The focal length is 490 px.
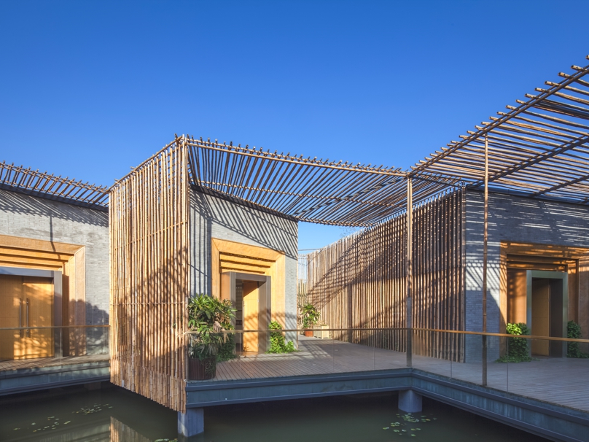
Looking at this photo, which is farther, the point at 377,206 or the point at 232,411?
the point at 377,206

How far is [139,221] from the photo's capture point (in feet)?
33.2

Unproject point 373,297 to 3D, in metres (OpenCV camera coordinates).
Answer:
(2.53, 2.46, 15.62)

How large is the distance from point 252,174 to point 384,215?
5781 mm

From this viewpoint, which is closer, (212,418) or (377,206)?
(212,418)

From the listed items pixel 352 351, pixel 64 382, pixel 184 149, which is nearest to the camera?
pixel 184 149

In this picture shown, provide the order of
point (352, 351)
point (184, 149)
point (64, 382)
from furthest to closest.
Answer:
point (352, 351) → point (64, 382) → point (184, 149)

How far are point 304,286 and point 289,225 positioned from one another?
350 inches

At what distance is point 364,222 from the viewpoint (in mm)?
16170

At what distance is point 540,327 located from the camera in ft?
44.6

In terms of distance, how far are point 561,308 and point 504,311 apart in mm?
2137

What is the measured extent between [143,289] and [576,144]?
8.77 meters

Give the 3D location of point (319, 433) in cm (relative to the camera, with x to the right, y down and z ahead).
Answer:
(44, 377, 862)

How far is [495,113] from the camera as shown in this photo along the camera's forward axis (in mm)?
8130

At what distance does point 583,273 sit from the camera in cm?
1342

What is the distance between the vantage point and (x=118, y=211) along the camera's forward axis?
1121cm

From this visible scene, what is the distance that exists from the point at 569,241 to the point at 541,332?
2.62 m

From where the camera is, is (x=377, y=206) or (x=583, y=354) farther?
(x=377, y=206)

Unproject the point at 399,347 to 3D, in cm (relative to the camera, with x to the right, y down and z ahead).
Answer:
(286, 346, 1336)

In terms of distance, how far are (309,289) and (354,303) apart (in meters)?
5.22

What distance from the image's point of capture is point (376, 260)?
15576mm

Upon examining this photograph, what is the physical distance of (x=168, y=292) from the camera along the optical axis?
8706 mm

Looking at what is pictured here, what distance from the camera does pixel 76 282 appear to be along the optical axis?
1291 centimetres
